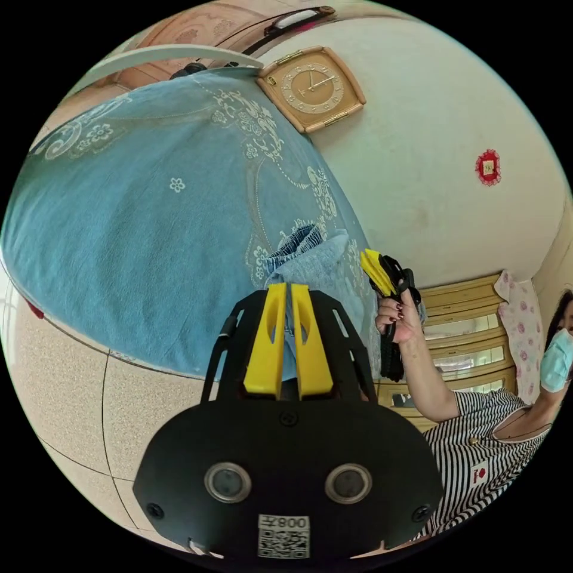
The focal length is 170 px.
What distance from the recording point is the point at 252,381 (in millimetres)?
63

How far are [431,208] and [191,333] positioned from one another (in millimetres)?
1484

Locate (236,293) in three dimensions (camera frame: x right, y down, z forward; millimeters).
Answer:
(-79, 2, 237)

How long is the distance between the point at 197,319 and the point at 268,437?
0.577 feet

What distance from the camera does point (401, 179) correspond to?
77.0cm

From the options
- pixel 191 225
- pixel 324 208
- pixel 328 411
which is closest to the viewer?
pixel 328 411

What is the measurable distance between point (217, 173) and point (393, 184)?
1.100 meters

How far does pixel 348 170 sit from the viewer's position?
0.820 meters

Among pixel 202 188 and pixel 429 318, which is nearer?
pixel 202 188

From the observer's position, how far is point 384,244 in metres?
1.305

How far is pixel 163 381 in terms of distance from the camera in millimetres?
547

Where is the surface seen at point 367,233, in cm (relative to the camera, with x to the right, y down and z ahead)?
(63.8, -48.0, 124.4)

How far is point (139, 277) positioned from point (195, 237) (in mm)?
88

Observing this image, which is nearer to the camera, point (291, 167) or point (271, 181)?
point (271, 181)

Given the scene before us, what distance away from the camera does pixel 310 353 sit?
0.075 m

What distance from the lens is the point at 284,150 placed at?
43.7 cm

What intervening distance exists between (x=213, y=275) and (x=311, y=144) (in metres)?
0.901

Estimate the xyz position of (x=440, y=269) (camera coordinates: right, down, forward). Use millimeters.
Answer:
(1646, -249, 1388)

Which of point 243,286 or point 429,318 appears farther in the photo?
point 429,318

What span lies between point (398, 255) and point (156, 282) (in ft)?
5.670

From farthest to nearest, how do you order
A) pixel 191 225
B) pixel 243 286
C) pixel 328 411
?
pixel 243 286 > pixel 191 225 > pixel 328 411

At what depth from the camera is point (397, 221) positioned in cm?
105.9

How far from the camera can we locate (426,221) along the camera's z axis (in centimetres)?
97.7
